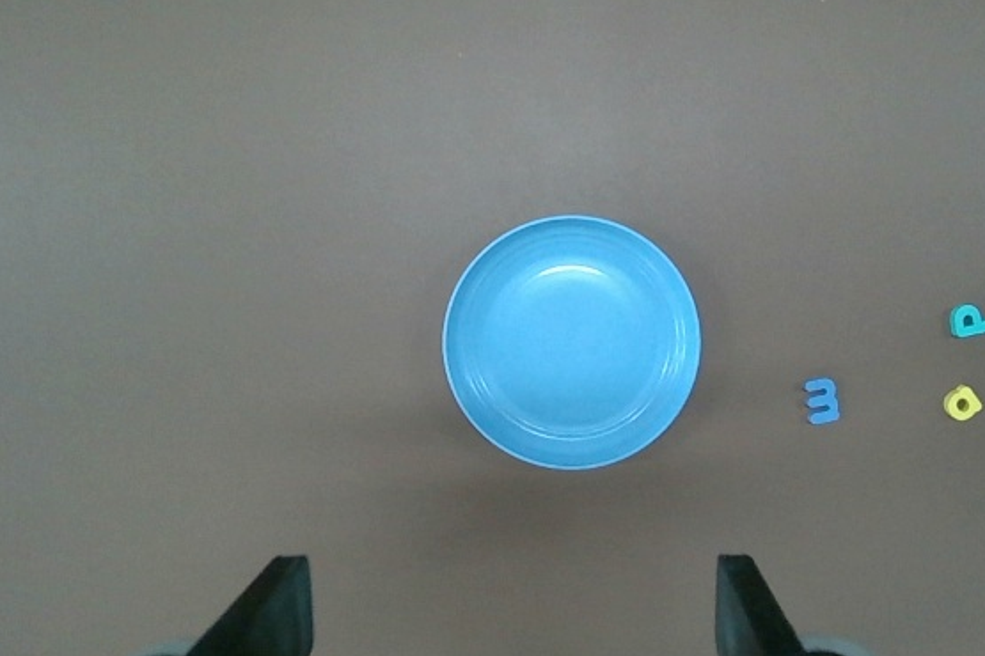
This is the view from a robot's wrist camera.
**Question:** How far does the TCP still need to travel forward to reach the level of the blue plate at pixel (572, 325)? Round it. Don't use digits.
**Answer:** thirty-nine centimetres

**Question:** If you want to line up with the blue plate at pixel (572, 325), is it a left or a right move?
**Answer:** right

